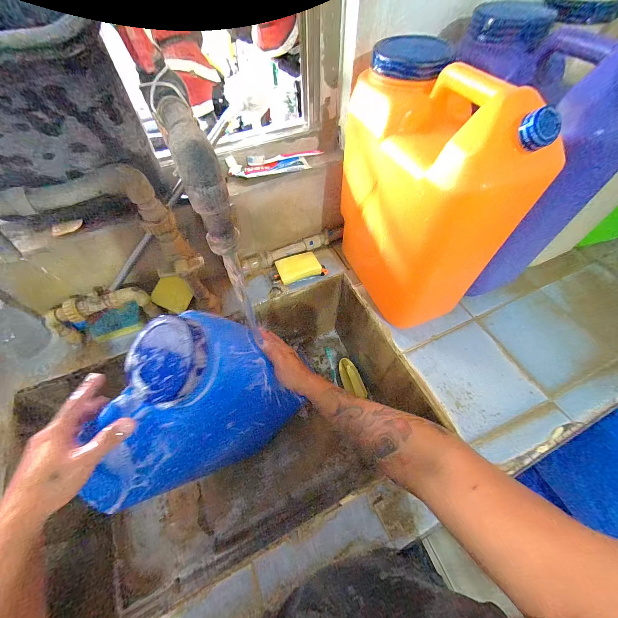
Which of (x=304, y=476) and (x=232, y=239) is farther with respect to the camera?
(x=304, y=476)

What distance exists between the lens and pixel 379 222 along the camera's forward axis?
1.550 feet

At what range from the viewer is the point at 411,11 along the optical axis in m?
0.462

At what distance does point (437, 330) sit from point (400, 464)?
0.347 meters

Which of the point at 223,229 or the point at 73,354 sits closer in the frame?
the point at 223,229

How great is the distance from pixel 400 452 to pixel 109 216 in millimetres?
618

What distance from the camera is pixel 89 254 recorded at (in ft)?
1.716

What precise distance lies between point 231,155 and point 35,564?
636 millimetres

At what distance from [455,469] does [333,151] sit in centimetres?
65.7

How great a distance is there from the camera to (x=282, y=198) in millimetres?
616

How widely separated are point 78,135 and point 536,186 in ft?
1.786

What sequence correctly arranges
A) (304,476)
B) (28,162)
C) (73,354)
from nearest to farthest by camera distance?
(28,162) → (73,354) → (304,476)

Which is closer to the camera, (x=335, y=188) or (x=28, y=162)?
(x=28, y=162)

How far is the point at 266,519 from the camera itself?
0.674 m

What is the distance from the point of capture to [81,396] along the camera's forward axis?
35.1 centimetres

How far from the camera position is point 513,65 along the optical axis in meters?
0.427

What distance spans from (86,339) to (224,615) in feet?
1.871

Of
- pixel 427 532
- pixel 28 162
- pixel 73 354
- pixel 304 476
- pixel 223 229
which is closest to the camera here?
pixel 223 229

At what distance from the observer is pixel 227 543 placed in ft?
2.107

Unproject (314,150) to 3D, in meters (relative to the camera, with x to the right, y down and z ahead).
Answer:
(0.012, -0.367, 0.626)

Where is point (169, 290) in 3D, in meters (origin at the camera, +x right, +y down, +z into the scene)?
(-0.311, -0.040, 0.605)

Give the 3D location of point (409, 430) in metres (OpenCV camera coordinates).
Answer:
(0.131, 0.157, 0.351)

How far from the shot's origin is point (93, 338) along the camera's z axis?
0.609 m
